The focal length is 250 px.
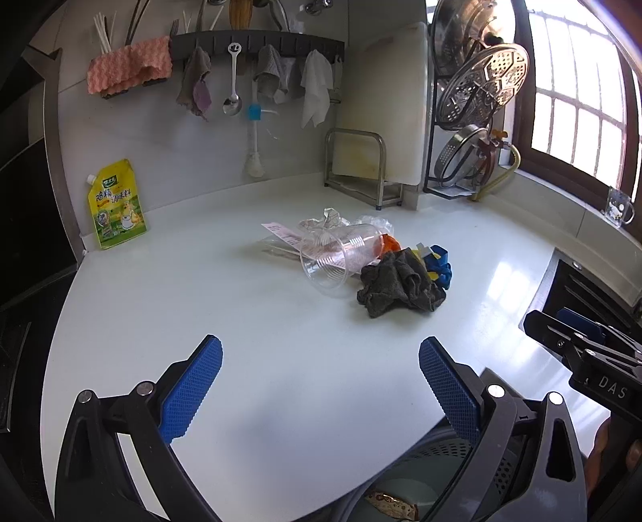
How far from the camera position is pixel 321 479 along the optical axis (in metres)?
0.126

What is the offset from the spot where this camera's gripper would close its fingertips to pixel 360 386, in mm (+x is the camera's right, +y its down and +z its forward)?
(34, 67, 63)

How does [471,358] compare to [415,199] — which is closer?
[471,358]

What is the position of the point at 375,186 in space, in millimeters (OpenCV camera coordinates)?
(134, -203, 572)

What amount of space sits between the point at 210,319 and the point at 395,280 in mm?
208

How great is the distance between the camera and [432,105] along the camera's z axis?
15.02 inches

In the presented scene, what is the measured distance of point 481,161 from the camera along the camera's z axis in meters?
0.443

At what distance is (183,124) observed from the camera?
406 mm

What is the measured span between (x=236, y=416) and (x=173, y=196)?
19.72 inches

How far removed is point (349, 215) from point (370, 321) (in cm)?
28.9

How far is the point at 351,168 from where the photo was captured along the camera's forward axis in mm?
567

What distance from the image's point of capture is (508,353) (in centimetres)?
20.6

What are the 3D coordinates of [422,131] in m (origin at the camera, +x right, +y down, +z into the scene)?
(0.194, -0.263, 0.392)

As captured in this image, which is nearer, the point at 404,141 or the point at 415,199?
the point at 404,141

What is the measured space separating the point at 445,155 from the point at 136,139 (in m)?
0.666

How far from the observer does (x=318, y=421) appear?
16.7 cm

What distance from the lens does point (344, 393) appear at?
0.189 metres

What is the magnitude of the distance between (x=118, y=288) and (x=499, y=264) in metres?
0.643

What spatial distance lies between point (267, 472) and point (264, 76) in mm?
595

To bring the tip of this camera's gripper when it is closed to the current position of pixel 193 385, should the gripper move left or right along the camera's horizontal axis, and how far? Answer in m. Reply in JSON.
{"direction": "left", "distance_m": 0.049}

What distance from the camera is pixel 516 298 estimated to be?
282 millimetres

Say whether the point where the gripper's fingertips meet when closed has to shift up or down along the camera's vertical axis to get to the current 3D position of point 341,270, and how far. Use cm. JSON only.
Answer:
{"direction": "up", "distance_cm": 3.2}

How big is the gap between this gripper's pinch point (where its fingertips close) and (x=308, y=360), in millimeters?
100

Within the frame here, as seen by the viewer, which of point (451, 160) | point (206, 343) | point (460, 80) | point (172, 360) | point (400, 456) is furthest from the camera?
point (451, 160)

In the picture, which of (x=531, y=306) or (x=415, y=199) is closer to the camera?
(x=531, y=306)

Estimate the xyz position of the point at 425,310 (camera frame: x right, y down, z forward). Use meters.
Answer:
(0.124, 0.050, 0.270)

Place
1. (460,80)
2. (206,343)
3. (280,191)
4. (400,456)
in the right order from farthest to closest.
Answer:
(280,191), (460,80), (400,456), (206,343)
